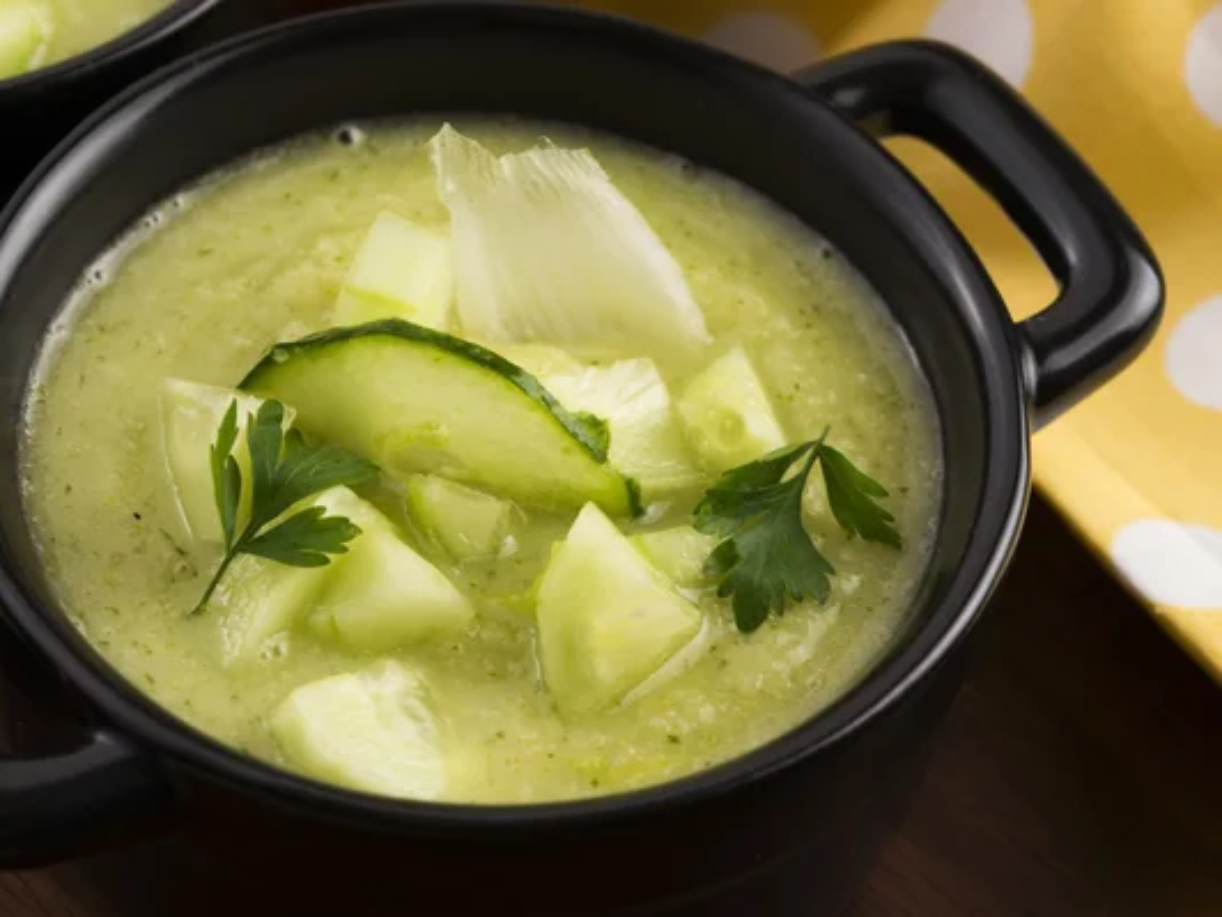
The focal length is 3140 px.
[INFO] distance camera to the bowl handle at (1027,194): 16 inches
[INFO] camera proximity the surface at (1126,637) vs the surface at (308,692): the surface at (308,692)
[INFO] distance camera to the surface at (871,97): 16 inches
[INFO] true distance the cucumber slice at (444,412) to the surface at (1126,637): 5 inches
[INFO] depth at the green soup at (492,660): 14 inches
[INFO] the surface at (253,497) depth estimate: 14 inches
